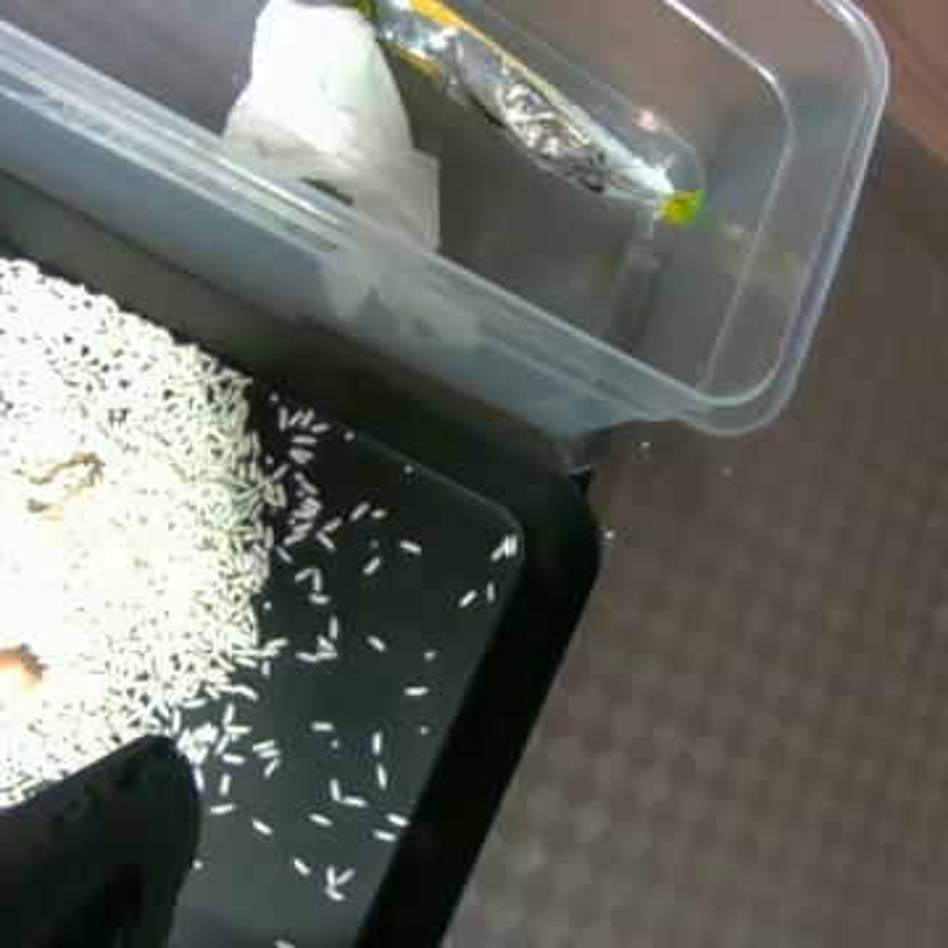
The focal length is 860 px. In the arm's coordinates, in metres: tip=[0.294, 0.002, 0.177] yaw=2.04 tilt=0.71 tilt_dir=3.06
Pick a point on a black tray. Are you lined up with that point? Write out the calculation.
Black tray: at (459, 488)
Spot straight below the gripper: (324, 654)
Offset right in the picture ≈ 0.041 m
Offset up in the picture ≈ 0.053 m
Picture right, in the arm's axes = (cos(yaw), sin(yaw)) = (cos(2.04), sin(2.04)) = (-0.452, 0.892)
Picture up, in the arm's axes = (-sin(yaw), cos(yaw)) = (-0.892, -0.452)
Move = offset right · picture right + offset up · picture up = 0.041 · (-0.452, 0.892) + 0.053 · (-0.892, -0.452) = (-0.066, 0.013) m
Target = tip + move = (0.294, 0.002) + (-0.066, 0.013) = (0.228, 0.015) m
Length of the move = √((-0.066)² + 0.013²) = 0.067 m
Lined up (within 0.02 m)? 0.067 ≥ 0.02, so no
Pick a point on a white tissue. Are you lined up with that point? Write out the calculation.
White tissue: at (319, 122)
Spot straight below the gripper: (324, 654)
Offset right in the picture ≈ -0.013 m
Offset up in the picture ≈ 0.156 m
Picture right, in the arm's axes = (cos(yaw), sin(yaw)) = (cos(2.04), sin(2.04)) = (-0.452, 0.892)
Picture up, in the arm's axes = (-sin(yaw), cos(yaw)) = (-0.892, -0.452)
Move = offset right · picture right + offset up · picture up = -0.013 · (-0.452, 0.892) + 0.156 · (-0.892, -0.452) = (-0.133, -0.082) m
Target = tip + move = (0.294, 0.002) + (-0.133, -0.082) = (0.161, -0.080) m
Length of the move = √((-0.133)² + (-0.082)²) = 0.156 m
Lined up (within 0.02 m)? 0.156 ≥ 0.02, so no
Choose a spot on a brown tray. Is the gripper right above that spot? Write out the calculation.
Brown tray: at (894, 583)
Spot straight below the gripper: (324, 654)
Offset right in the picture ≈ 0.228 m
Offset up in the picture ≈ 0.025 m
Picture right, in the arm's axes = (cos(yaw), sin(yaw)) = (cos(2.04), sin(2.04)) = (-0.452, 0.892)
Picture up, in the arm's axes = (-sin(yaw), cos(yaw)) = (-0.892, -0.452)
Move = offset right · picture right + offset up · picture up = 0.228 · (-0.452, 0.892) + 0.025 · (-0.892, -0.452) = (-0.125, 0.192) m
Target = tip + move = (0.294, 0.002) + (-0.125, 0.192) = (0.169, 0.194) m
Length of the move = √((-0.125)² + 0.192²) = 0.229 m
Lined up (within 0.02 m)? 0.229 ≥ 0.02, so no
